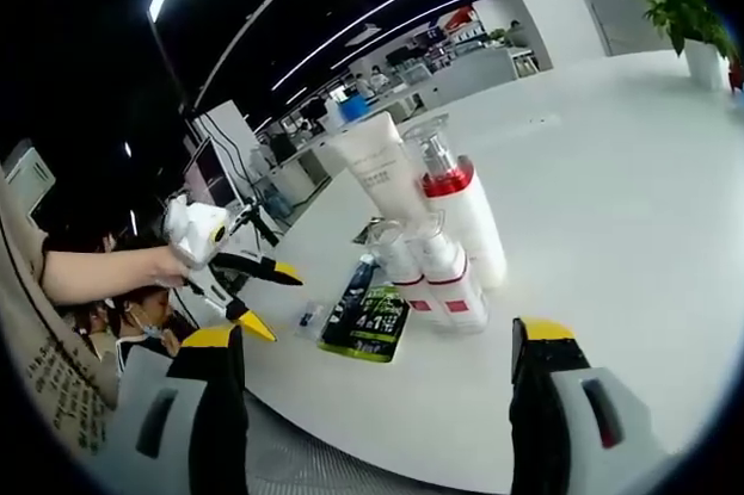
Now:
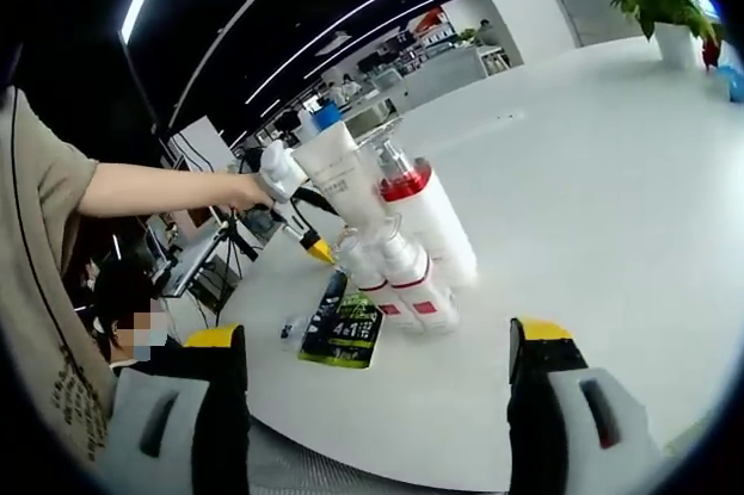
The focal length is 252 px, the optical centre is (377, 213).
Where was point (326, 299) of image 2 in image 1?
[350, 290]
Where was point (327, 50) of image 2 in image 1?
[356, 41]
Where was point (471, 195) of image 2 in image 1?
[501, 196]
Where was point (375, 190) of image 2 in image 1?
[416, 184]
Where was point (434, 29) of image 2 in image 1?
[464, 26]
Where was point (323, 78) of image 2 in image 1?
[350, 69]
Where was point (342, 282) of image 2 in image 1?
[367, 273]
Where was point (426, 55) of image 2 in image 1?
[455, 52]
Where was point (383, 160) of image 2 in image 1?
[428, 155]
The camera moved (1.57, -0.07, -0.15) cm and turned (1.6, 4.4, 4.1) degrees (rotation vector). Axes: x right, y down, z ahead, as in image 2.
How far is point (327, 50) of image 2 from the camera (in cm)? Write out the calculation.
Same point in image 1: (356, 41)
Lens distortion: too large to triangulate
Depth ≈ 391.5 cm
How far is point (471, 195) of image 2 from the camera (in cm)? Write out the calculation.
Same point in image 1: (501, 196)
Lens distortion: too large to triangulate
Depth ≈ 33.8 cm
